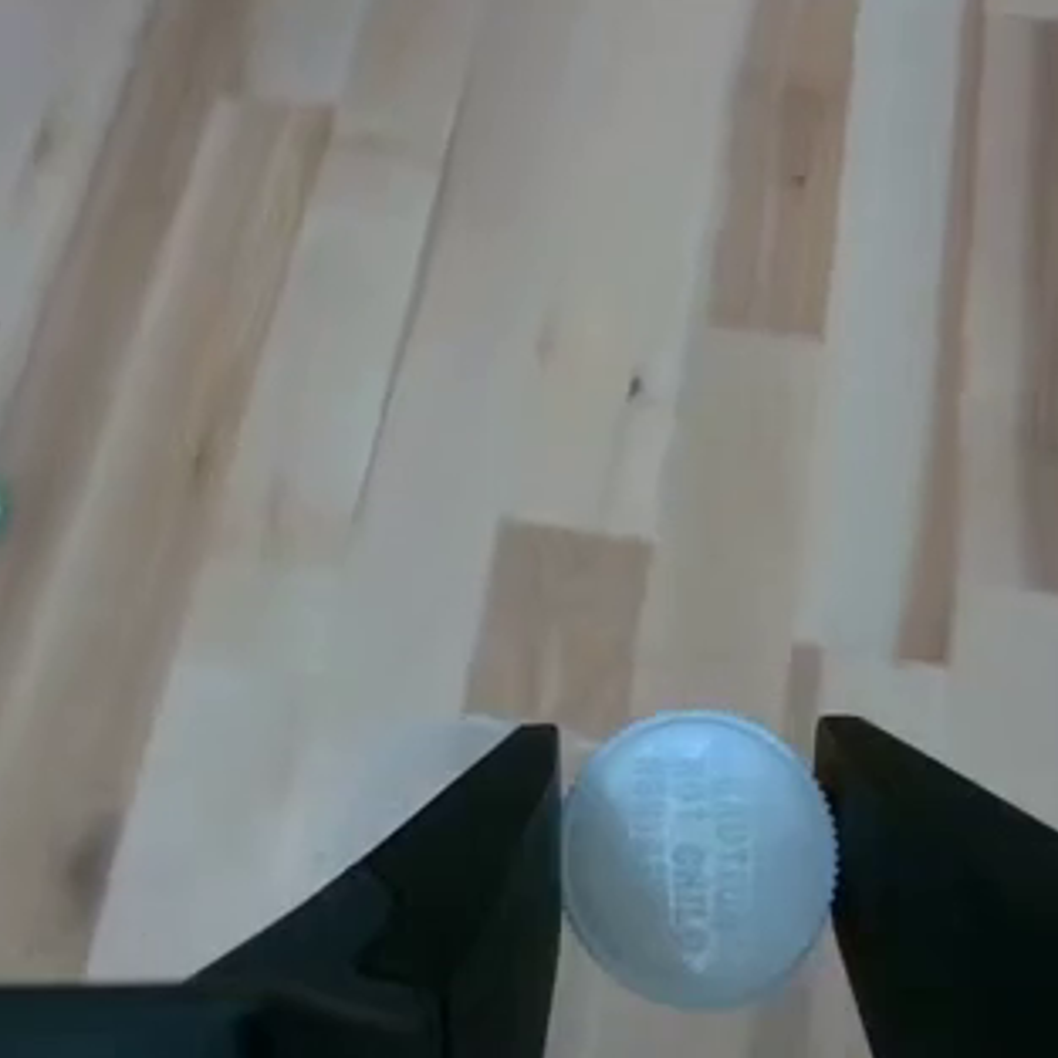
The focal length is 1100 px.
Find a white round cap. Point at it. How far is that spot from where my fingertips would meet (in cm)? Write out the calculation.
Where the fingertips would meet: pixel (685, 771), depth ≈ 11.0 cm
White round cap: pixel (698, 856), depth ≈ 9.7 cm
Forward = object depth - fingertip depth = 9.7 - 11.0 = -1.3 cm
Right of the fingertips ≈ 0.0 cm
Down from the fingertips ≈ 0.5 cm
Straight-line distance = √(forward² + right² + down²) = √((-1.3)² + 0.0² + 0.5²) = 1.4 cm
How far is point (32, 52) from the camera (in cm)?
40.0
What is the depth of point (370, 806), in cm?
30.6
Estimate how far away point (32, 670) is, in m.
0.324
